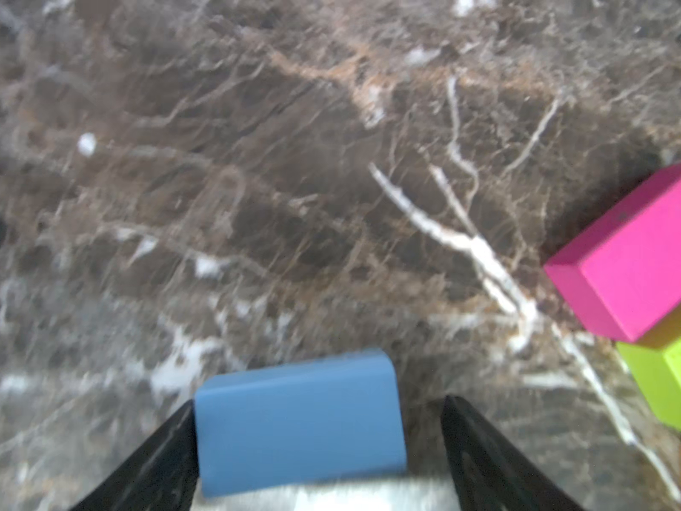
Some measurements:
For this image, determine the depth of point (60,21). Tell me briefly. 9.7cm.
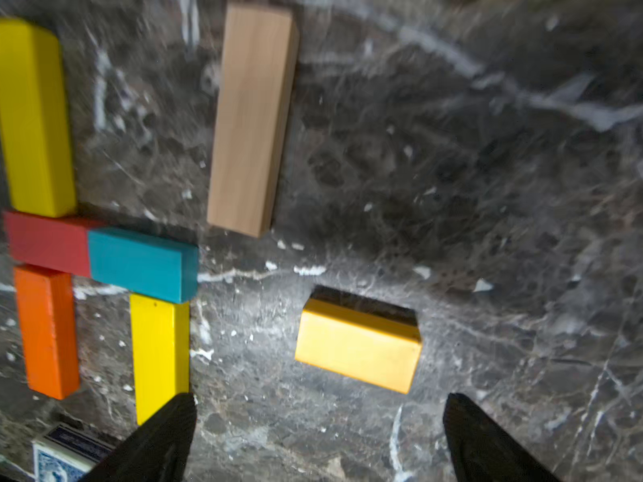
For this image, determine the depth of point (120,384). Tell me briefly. 19.4cm.
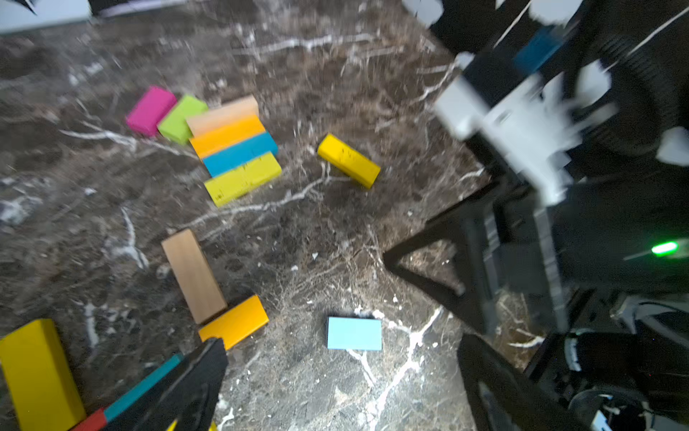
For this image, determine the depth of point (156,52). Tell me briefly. 35.9cm.
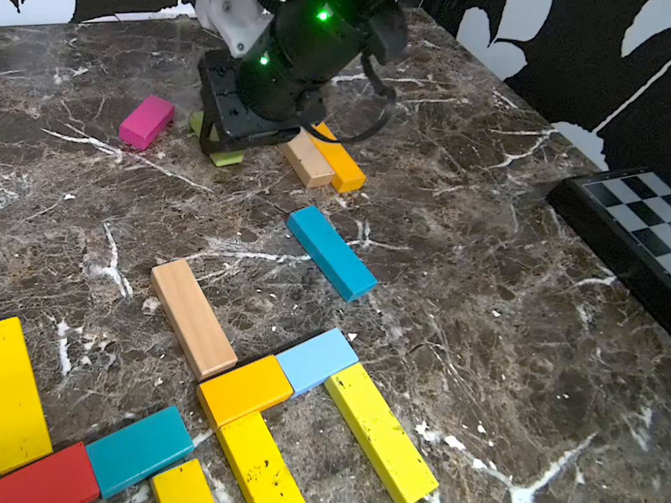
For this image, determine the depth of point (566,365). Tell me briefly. 44.7cm.
